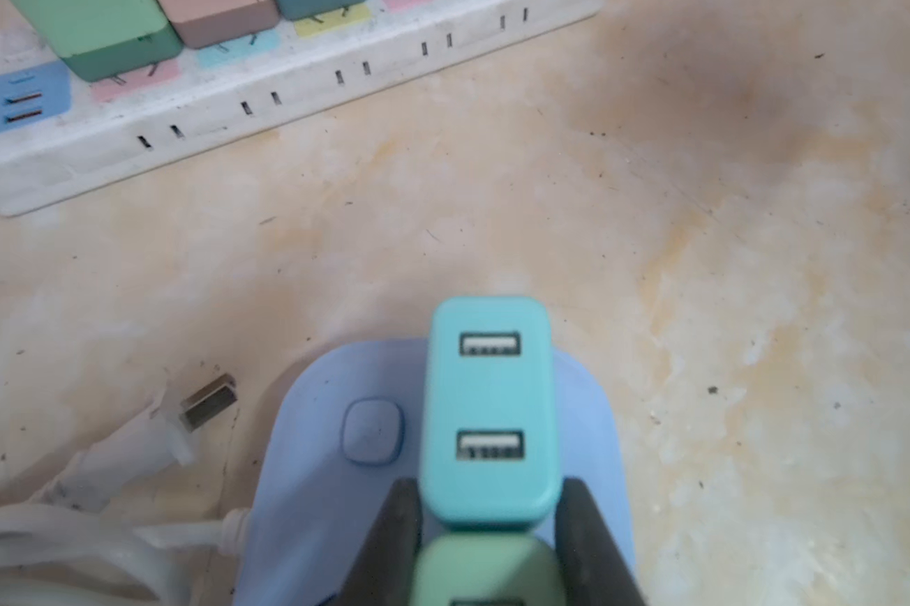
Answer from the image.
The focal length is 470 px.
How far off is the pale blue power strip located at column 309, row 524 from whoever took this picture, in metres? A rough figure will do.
It's 0.12 metres away.
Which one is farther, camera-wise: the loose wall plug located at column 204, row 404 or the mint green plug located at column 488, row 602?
Farther: the loose wall plug
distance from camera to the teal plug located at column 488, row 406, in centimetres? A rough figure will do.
That's 9 centimetres.
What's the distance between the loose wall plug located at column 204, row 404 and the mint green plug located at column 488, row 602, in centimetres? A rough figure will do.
Roughly 13 centimetres.
